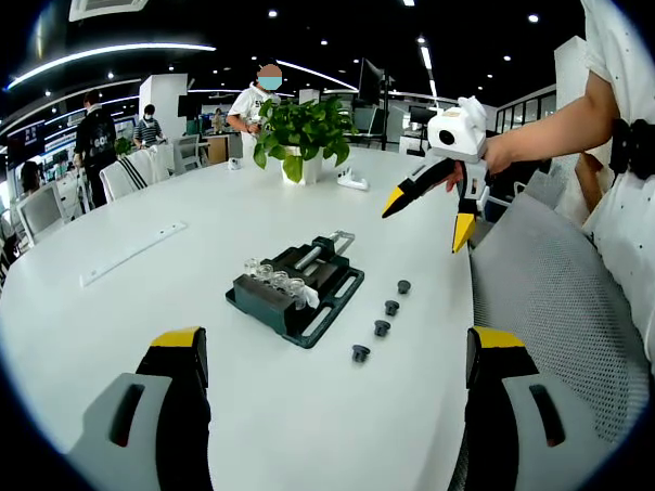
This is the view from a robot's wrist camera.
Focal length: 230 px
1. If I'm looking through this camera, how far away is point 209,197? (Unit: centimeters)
67.5
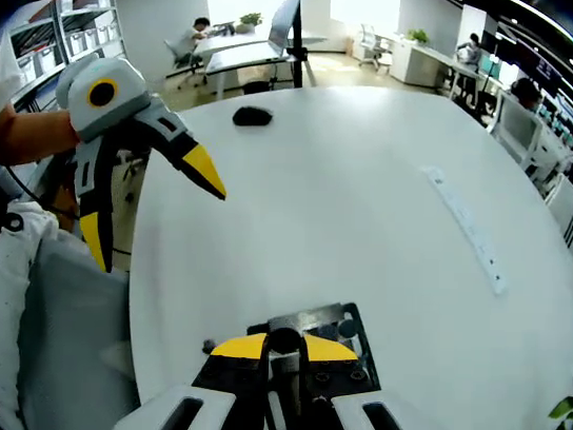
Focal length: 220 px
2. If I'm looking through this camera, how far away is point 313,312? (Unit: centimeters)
21.3
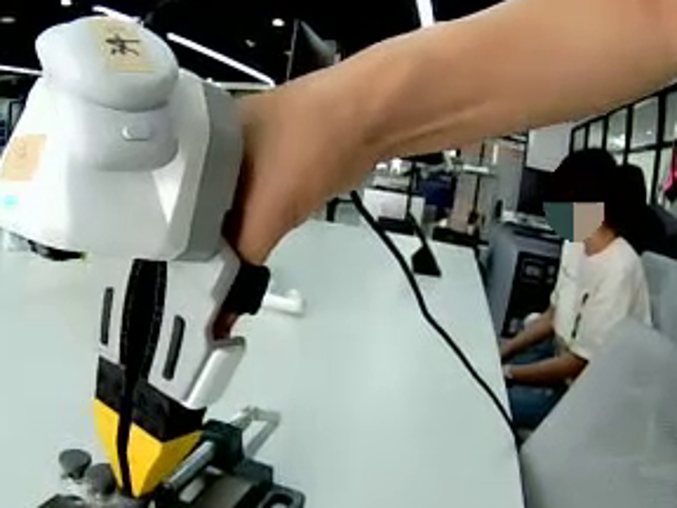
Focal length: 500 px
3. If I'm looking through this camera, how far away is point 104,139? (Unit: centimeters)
11.0
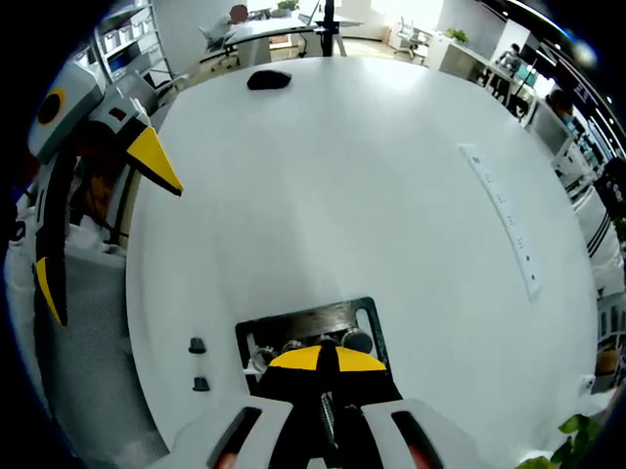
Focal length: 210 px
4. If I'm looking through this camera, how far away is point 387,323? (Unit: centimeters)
19.1
